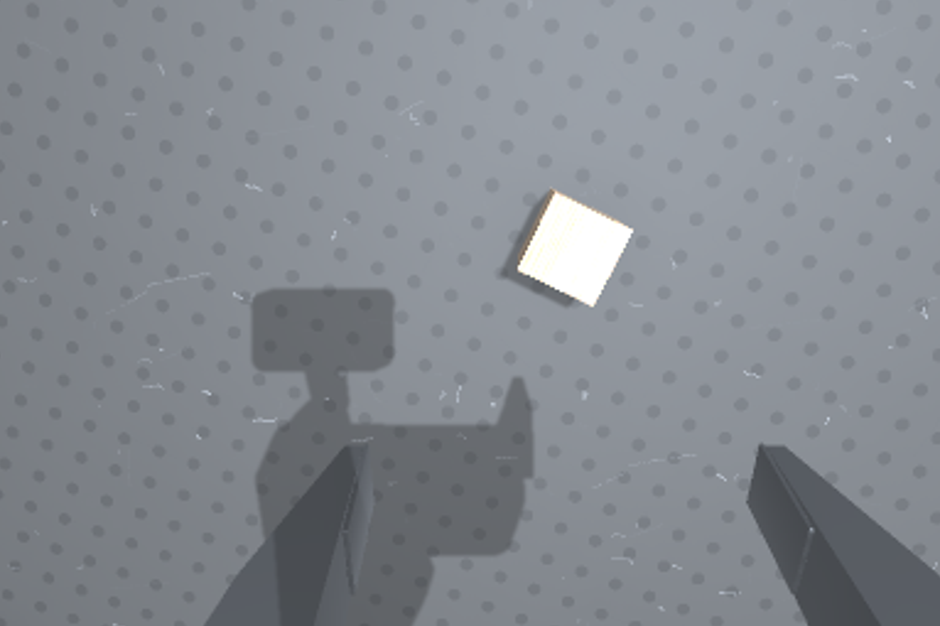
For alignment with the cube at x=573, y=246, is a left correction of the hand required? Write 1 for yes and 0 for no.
0
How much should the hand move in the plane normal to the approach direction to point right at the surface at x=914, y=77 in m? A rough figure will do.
Right 0.20 m, up 0.05 m
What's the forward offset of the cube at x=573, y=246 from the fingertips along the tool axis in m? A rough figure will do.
0.18 m
